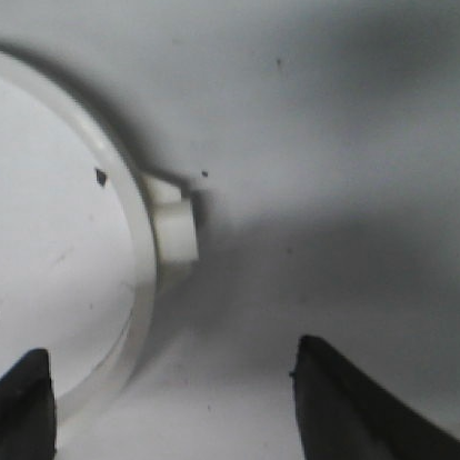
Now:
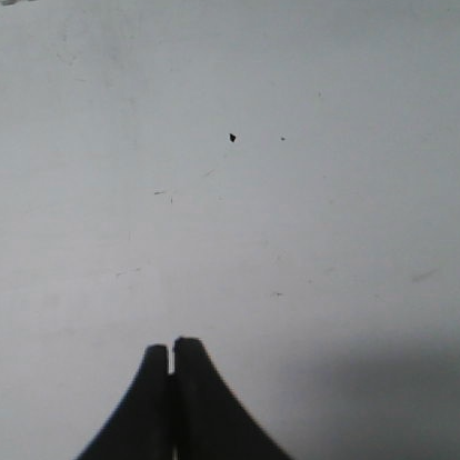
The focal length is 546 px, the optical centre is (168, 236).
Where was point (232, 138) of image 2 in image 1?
[101, 179]
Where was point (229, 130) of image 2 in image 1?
[95, 163]
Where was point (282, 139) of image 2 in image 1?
[203, 175]
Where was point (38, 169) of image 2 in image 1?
out of view
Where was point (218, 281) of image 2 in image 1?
[106, 446]
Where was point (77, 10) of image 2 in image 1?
out of view
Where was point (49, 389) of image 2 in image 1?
out of view
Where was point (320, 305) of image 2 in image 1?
out of view
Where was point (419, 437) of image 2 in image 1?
out of view
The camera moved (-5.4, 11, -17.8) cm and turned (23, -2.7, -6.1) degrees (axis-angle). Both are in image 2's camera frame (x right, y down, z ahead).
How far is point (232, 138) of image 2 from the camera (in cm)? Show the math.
Same point in image 1: (101, 179)
Lens distortion: small
Corrected for the turn = (101, 179) rotated by (-23, 2.7, 6.1) degrees = (120, 397)
Shift in y = 397 − 138 = 259 px
Pixels from centre = 397 − 236 = 161 px
Depth = (focal length × move down − pixels from centre × move ahead) ÷ shift = (546 × 11 − 161 × (-17.8)) ÷ 259 = (6006 − (-2865.8)) ÷ 259 = 8871.8 ÷ 259 = 34.3 cm
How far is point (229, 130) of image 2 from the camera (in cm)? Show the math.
Same point in image 1: (95, 163)
Lens distortion: small
Corrected for the turn = (95, 163) rotated by (-23, 2.7, 6.1) degrees = (116, 379)
Shift in y = 379 − 130 = 249 px
Pixels from centre = 379 − 236 = 143 px
Depth = (focal length × move down − pixels from centre × move ahead) ÷ shift = (546 × 11 − 143 × (-17.8)) ÷ 249 = (6006 − (-2545.4)) ÷ 249 = 8551.4 ÷ 249 = 34.3 cm
